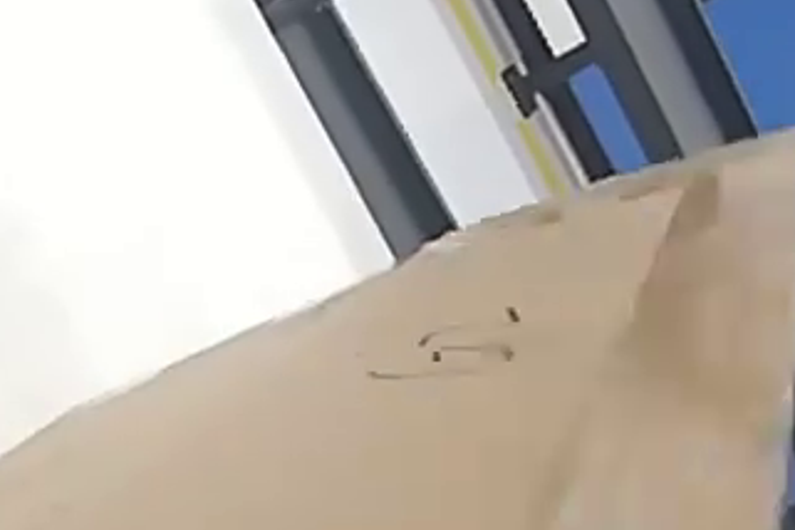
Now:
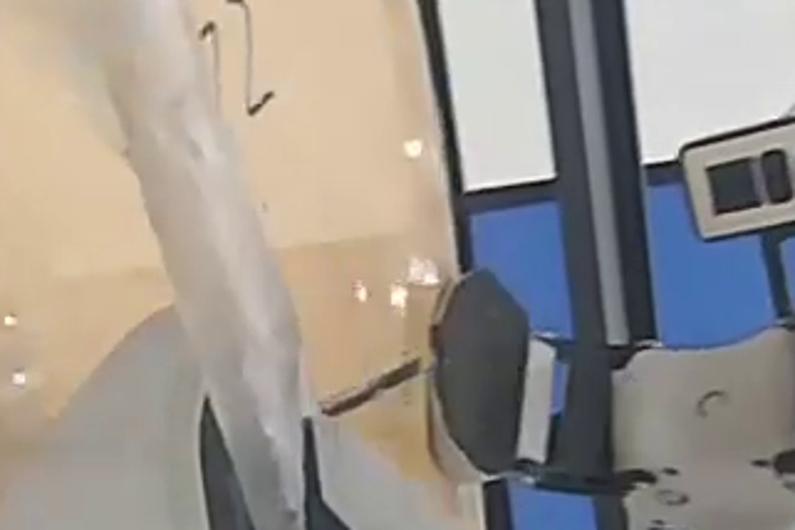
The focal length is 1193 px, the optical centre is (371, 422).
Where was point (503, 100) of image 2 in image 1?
out of view
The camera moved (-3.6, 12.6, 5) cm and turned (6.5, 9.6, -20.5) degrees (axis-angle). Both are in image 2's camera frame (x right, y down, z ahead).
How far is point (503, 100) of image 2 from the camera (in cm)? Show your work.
Match in image 1: out of view, so can't triangulate
Estimated depth: about 310.3 cm
